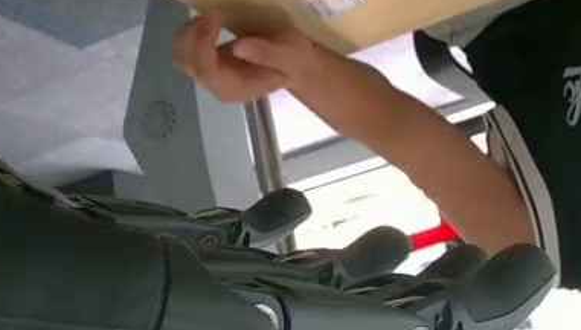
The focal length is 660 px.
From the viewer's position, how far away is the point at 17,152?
3.181 m

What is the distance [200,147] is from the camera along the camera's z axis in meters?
1.451

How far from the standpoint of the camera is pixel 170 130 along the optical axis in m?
1.491

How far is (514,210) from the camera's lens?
881 mm

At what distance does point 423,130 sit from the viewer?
31.92 inches

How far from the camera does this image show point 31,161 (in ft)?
10.945

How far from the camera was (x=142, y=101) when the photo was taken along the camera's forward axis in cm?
153.9

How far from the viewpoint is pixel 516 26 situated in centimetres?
93.3
